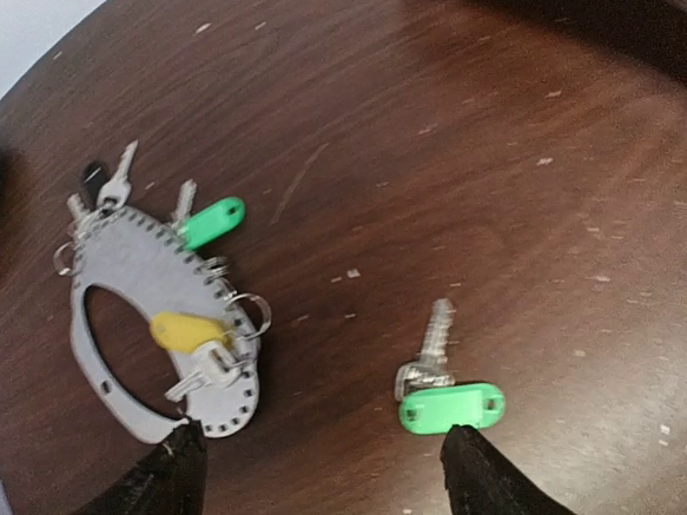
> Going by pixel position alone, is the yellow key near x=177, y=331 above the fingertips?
yes
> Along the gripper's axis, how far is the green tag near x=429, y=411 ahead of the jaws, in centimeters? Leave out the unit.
5.8
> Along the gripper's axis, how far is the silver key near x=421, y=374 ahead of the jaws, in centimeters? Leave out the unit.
7.3
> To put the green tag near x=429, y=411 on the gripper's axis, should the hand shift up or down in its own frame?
down
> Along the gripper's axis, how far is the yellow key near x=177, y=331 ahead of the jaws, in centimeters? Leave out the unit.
9.8
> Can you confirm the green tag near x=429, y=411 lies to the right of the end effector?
yes
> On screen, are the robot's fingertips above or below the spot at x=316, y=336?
below
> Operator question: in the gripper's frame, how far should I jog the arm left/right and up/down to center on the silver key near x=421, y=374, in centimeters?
right by 4.5, down by 4.4
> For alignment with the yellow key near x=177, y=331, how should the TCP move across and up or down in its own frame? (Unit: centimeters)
left by 8.0, down by 4.1
